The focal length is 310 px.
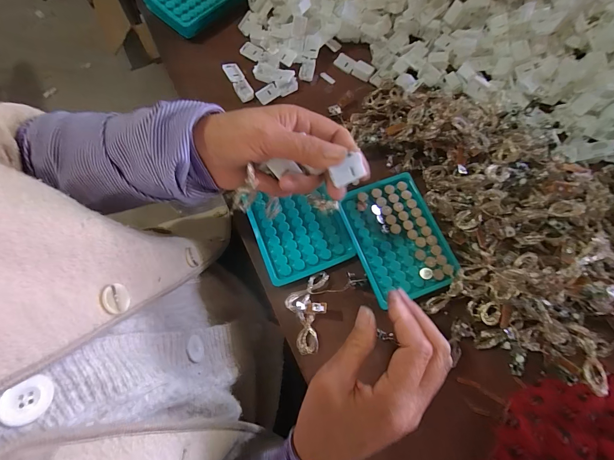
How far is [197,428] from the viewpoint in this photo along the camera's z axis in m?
0.236

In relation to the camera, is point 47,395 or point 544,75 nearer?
point 47,395

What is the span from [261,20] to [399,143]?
0.869ft

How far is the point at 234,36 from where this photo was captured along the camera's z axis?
0.439 m

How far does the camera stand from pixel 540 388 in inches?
11.57

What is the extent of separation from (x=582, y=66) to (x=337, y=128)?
363mm

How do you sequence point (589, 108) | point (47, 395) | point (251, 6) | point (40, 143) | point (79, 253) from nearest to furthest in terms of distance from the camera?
1. point (47, 395)
2. point (79, 253)
3. point (40, 143)
4. point (589, 108)
5. point (251, 6)

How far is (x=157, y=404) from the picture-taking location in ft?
0.735

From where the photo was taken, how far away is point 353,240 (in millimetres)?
337

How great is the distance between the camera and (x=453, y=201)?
339 mm

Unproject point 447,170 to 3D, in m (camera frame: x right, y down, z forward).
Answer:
(0.163, -0.069, 0.356)

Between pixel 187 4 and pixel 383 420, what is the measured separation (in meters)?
0.544

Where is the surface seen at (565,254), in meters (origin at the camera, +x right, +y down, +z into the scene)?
(0.240, 0.023, 0.286)

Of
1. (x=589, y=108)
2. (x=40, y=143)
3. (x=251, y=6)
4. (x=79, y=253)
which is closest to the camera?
(x=79, y=253)

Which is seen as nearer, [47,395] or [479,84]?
[47,395]

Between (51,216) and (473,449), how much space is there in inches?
15.63

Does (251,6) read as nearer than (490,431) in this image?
No

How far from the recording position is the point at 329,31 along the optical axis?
420 millimetres

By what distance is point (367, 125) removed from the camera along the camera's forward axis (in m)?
0.391

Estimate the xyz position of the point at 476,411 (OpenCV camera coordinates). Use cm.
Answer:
(16.3, 17.4, 29.6)

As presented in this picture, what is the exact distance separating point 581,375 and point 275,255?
31.9 centimetres

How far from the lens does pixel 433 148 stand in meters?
0.360

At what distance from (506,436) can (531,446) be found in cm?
2.2
